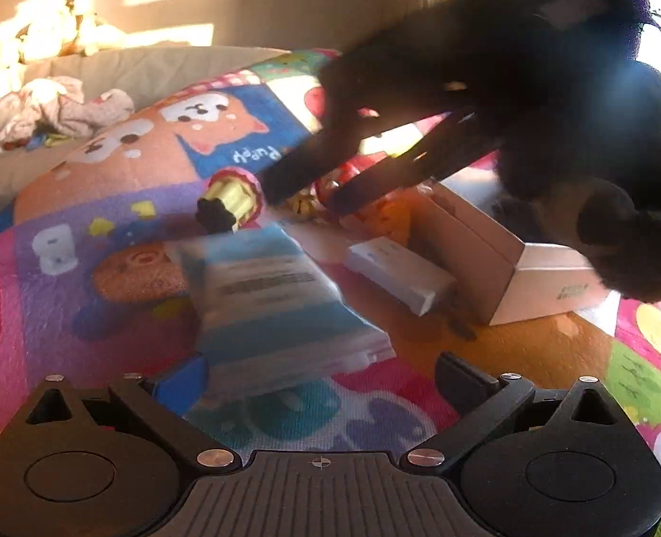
> what depth is the gold-and-pink cylinder seen at (229, 197) at
27.1cm
> What is the depth value of the white slim box seen at (400, 278)?
24.7cm
> how far the white slim box seen at (400, 278) from the spot at (583, 296)
19.1cm
> Please estimate how far the gold-and-pink cylinder seen at (229, 197) lies from the play mat seen at (81, 259).
13.0cm
> Is the camera more than 50cm away from the open cardboard box seen at (472, 259)? Write 1 for yes and 0 for no.
0
